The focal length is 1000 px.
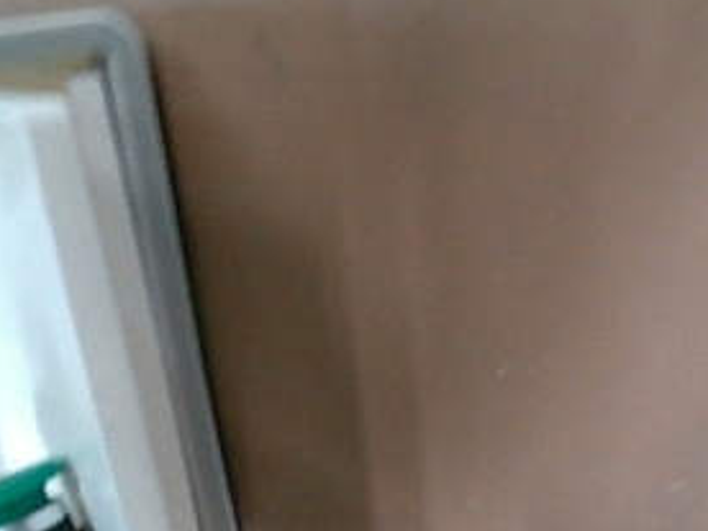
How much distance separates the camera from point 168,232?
39.2 cm

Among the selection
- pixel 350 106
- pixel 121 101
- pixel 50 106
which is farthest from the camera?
pixel 121 101

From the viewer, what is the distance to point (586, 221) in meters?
0.223

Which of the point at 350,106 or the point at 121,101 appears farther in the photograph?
the point at 121,101

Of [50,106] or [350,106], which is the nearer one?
[50,106]

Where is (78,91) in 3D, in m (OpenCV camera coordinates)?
(-0.097, -0.061, 0.366)

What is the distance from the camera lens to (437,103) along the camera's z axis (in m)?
0.255

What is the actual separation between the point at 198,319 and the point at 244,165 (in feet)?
0.288

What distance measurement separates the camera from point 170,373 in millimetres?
402

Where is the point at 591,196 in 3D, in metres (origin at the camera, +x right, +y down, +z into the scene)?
(0.053, -0.015, 0.220)

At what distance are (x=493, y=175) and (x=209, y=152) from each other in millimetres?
149

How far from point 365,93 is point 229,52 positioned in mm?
73

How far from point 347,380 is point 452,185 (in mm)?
94

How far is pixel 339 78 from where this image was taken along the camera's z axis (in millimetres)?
288

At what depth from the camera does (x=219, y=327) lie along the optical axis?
0.394 m

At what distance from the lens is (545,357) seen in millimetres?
244

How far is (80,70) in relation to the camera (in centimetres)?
36.7

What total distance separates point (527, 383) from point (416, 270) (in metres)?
0.048

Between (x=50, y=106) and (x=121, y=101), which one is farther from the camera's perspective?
(x=121, y=101)

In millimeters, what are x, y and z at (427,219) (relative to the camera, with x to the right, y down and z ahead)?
(20, -12, 270)

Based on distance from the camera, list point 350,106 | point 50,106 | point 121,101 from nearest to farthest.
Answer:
point 50,106 → point 350,106 → point 121,101

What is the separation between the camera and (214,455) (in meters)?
0.416

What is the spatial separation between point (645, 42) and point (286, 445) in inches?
8.77
